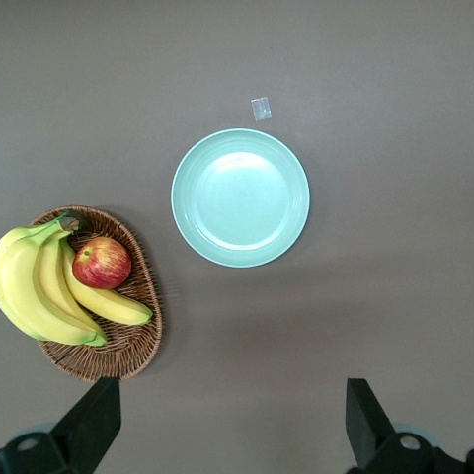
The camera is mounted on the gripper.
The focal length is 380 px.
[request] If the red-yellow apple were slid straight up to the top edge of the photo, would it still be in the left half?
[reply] yes
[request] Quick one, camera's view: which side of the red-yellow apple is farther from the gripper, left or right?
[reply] left
